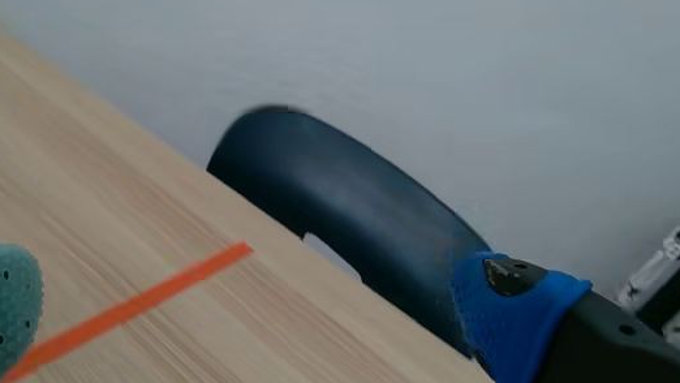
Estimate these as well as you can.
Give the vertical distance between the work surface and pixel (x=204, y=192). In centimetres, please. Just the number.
0.0
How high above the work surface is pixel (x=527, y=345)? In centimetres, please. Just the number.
29.4
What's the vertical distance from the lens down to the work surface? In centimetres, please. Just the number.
35.1
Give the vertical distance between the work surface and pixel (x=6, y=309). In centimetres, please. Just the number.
26.7
